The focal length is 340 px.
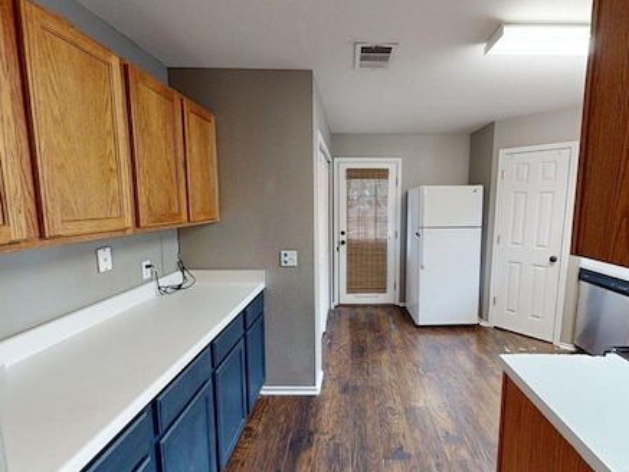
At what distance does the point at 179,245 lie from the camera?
2524mm

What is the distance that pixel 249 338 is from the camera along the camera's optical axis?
215 cm

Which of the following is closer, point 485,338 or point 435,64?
point 435,64

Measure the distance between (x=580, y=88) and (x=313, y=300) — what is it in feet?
8.72

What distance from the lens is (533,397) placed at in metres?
0.98

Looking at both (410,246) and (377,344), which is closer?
(377,344)

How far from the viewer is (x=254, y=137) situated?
2385 mm

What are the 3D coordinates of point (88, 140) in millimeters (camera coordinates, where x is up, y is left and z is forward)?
(350, 807, 1355)

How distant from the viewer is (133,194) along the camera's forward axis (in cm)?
161

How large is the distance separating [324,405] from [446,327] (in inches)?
76.2

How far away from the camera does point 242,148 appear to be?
7.88 ft

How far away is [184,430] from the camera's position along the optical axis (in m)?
1.36

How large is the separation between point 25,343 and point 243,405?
110cm

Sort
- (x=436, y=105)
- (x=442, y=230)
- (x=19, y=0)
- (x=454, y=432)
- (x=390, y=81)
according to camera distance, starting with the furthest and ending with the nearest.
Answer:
1. (x=442, y=230)
2. (x=436, y=105)
3. (x=390, y=81)
4. (x=454, y=432)
5. (x=19, y=0)

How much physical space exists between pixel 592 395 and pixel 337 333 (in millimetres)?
2867

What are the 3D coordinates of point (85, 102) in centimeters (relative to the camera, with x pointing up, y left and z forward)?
(48, 81, 134)

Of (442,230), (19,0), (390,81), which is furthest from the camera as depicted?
(442,230)

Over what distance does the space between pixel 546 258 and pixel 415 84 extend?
7.01 feet

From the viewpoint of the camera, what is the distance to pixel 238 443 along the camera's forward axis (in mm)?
2122

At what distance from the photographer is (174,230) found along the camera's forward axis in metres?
2.49

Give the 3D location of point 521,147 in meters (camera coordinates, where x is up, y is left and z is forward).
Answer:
(0.90, -2.12, 3.22)

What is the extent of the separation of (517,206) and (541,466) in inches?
114
